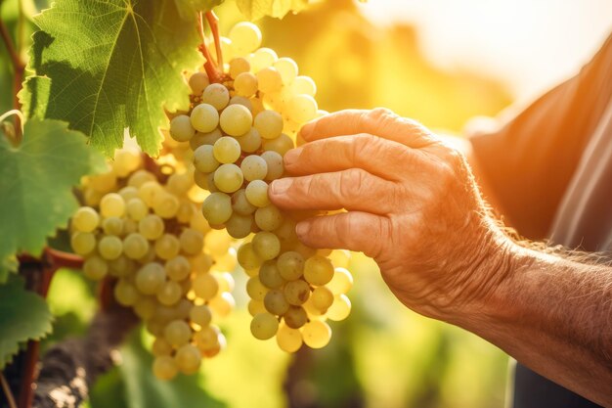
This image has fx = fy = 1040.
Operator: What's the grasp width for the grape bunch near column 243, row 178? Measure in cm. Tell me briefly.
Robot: roughly 9.6 cm
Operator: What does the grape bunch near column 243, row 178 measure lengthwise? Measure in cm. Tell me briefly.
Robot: 20.7 cm.
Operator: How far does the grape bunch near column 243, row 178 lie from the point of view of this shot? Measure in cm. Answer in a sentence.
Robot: It's roughly 64.7 cm from the lens.
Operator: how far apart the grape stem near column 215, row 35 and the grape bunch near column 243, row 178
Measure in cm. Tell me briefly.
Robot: About 9.5 cm.
